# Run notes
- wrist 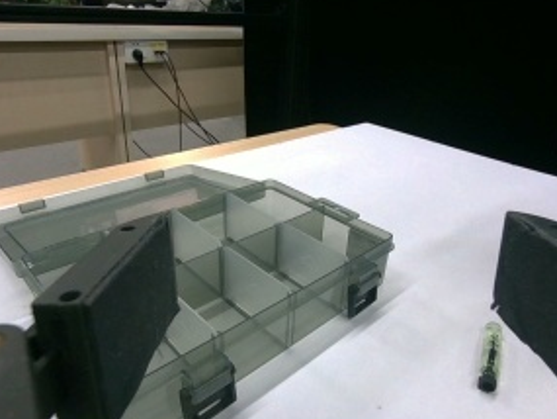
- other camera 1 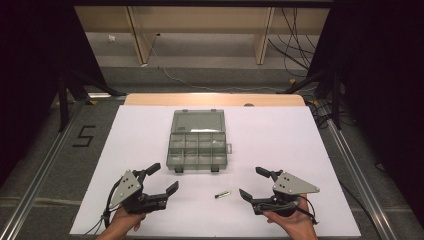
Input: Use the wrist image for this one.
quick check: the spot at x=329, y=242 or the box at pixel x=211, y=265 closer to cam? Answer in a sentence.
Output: The box at pixel x=211, y=265 is nearer the lens.
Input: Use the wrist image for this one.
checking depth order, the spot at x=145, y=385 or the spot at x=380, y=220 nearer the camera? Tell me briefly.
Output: Closer: the spot at x=145, y=385
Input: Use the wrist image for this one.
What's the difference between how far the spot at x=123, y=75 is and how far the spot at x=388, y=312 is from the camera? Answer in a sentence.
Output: Depth difference is 89.2 cm.
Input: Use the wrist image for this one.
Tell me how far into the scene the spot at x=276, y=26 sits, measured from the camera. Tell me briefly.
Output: Approximately 117.8 cm.
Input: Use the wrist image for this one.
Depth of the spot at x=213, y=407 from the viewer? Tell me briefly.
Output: Around 20.2 cm.
